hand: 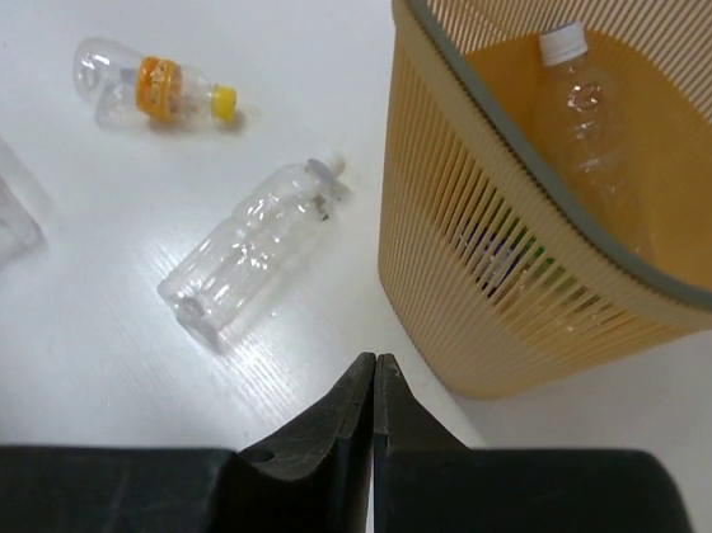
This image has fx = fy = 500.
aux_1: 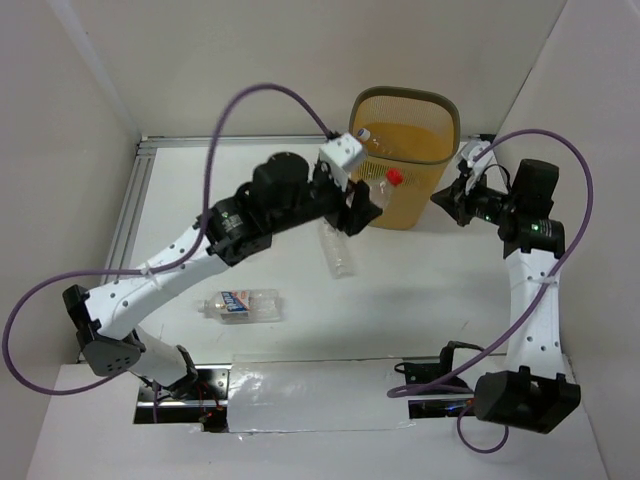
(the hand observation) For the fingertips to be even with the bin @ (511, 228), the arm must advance 3.3 inches.
